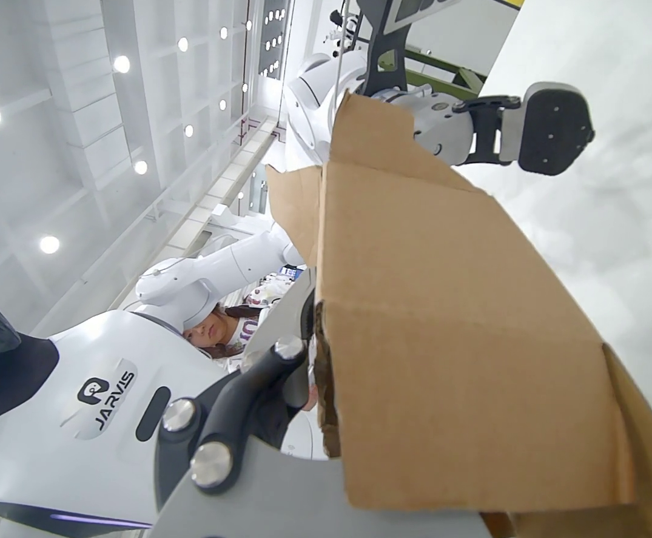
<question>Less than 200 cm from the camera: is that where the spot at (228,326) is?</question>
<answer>yes</answer>
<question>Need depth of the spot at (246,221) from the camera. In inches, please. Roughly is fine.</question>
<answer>249 in</answer>
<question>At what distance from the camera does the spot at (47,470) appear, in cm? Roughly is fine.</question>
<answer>30 cm</answer>
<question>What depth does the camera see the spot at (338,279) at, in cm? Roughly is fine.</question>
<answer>7 cm</answer>
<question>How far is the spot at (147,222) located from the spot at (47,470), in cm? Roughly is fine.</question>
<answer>600 cm</answer>
